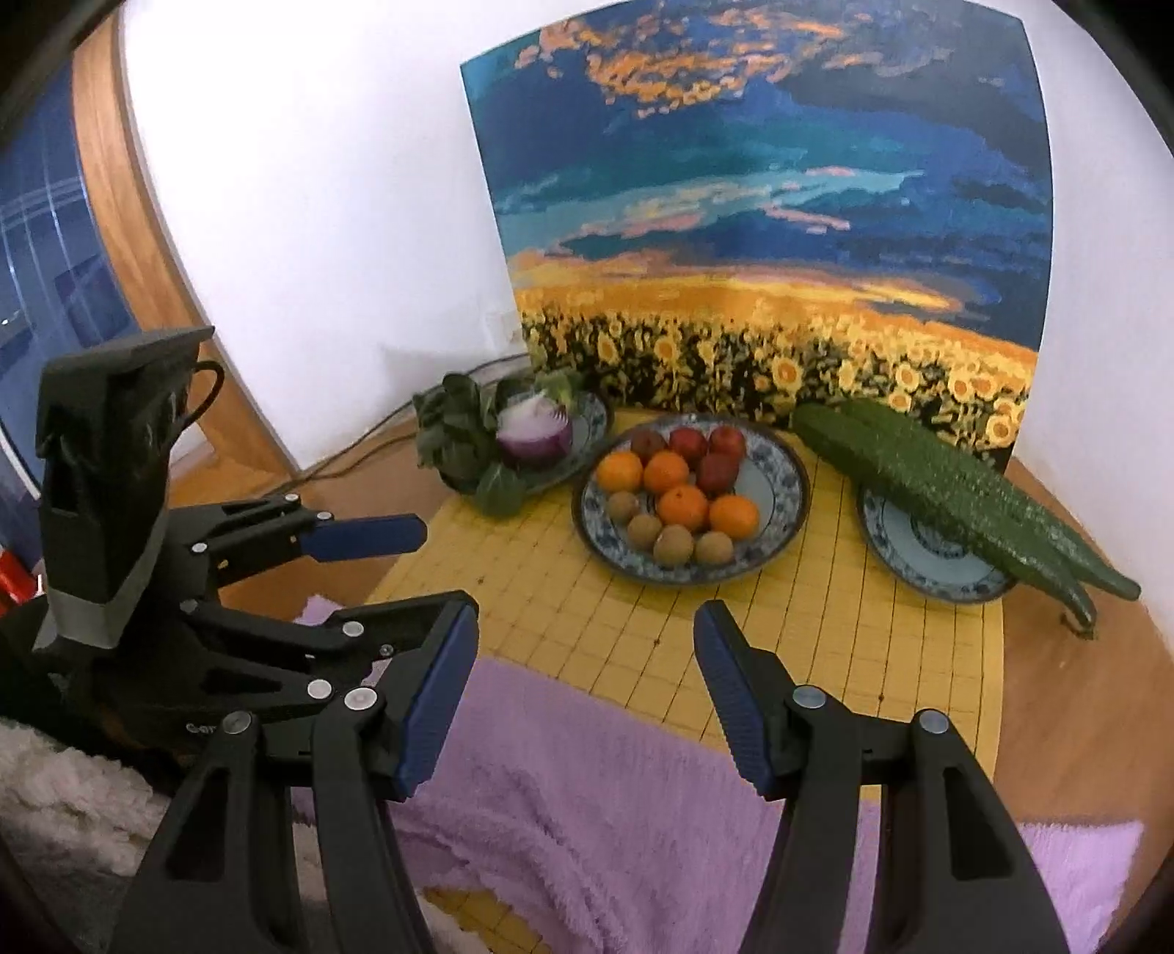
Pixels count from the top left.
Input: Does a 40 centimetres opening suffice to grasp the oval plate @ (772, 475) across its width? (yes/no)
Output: Yes.
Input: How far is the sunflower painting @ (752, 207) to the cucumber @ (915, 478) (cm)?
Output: 22.4
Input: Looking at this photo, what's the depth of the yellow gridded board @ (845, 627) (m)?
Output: 0.233
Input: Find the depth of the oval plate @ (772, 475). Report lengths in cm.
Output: 32.6
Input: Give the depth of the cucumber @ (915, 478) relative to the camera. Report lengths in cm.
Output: 23.6
